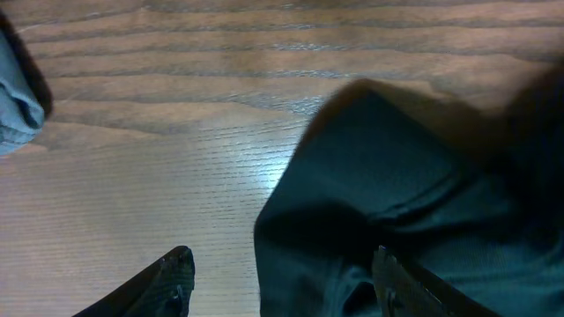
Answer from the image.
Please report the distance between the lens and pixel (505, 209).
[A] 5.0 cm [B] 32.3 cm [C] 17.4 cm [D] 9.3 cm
C
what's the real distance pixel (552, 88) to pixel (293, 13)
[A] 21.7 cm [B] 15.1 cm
B
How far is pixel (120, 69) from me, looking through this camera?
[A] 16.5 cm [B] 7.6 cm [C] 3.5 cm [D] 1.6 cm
A
